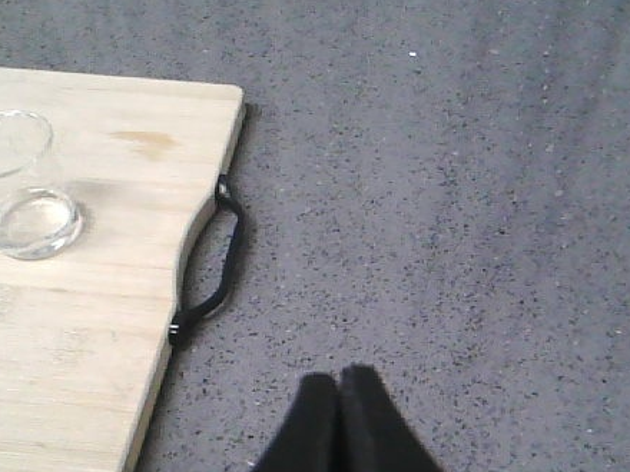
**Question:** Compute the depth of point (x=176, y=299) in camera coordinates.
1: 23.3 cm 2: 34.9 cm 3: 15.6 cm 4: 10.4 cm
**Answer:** 2

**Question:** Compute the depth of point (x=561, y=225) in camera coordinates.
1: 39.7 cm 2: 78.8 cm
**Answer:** 1

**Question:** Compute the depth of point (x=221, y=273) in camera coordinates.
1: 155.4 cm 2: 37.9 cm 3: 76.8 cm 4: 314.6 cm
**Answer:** 2

